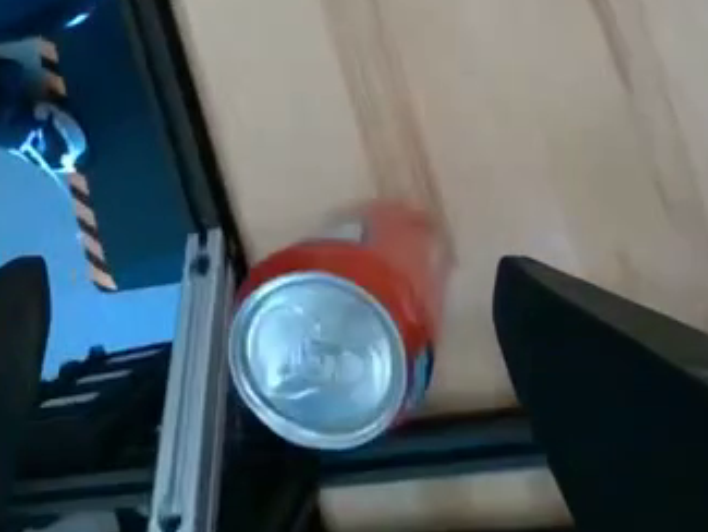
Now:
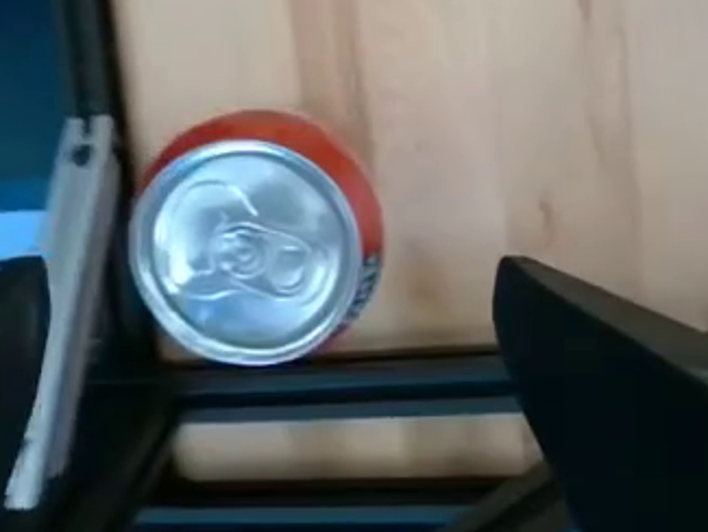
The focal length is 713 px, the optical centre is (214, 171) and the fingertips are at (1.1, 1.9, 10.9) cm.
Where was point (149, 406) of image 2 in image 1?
[283, 478]
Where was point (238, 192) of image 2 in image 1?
[304, 314]
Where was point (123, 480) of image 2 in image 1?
out of view
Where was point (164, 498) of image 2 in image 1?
out of view
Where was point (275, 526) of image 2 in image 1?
out of view
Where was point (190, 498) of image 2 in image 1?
out of view
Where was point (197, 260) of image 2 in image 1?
[282, 368]
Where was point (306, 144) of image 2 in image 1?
[355, 267]
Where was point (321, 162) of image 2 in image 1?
[366, 283]
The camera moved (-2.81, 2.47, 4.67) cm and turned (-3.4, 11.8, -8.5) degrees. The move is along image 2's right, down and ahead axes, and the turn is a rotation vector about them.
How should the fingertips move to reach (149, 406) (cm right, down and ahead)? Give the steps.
In image 1: (283, 478)
Lens distortion: small
Without the rotation = (283, 478) rotated by (3.4, -11.8, 8.5) degrees = (94, 427)
Shift in x = 94 - 149 = -55 px
Pixels from centre = 94 - 214 = -120 px
Depth = (focal length * move right - pixels from centre * move ahead) / shift = (713 * (-2.81) - (-120) * 4.67) / (-55) = (-2003.53 - (-560.4)) / (-55) = -1443.13 / (-55) = 26.2 cm
Right of the camera = (x - centre x) * depth / focal length = (149 - 214) * 26.2 / 713 = -2.4 cm
Down from the camera = (y - centre y) * depth / focal length = (406 - 171) * 26.2 / 713 = 8.6 cm
Offset = (right, down, depth) - fingertips = (-2.4, 8.6, 26.2) - (1.1, 1.9, 10.9) = (-3.5, 6.7, 15.3) cm
Would the fingertips close on that exact spot? no
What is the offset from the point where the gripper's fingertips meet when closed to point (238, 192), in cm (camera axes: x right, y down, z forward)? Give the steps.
In image 1: (304, 314)
Lens distortion: small
Without the rotation = (304, 314) rotated by (3.4, -11.8, 8.5) degrees = (138, 271)
Shift in x = 138 - 238 = -100 px
Pixels from centre = 138 - 214 = -76 px
Depth = (focal length * move right - pixels from centre * move ahead) / shift = (713 * (-2.81) - (-76) * 4.67) / (-100) = (-2003.53 - (-354.92)) / (-100) = -1648.61 / (-100) = 16.5 cm
Right of the camera = (x - centre x) * depth / focal length = (238 - 214) * 16.5 / 713 = 0.6 cm
Down from the camera = (y - centre y) * depth / focal length = (192 - 171) * 16.5 / 713 = 0.5 cm
Offset = (right, down, depth) - fingertips = (0.6, 0.5, 16.5) - (1.1, 1.9, 10.9) = (-0.5, -1.4, 5.6) cm
Would the fingertips close on that exact spot? no
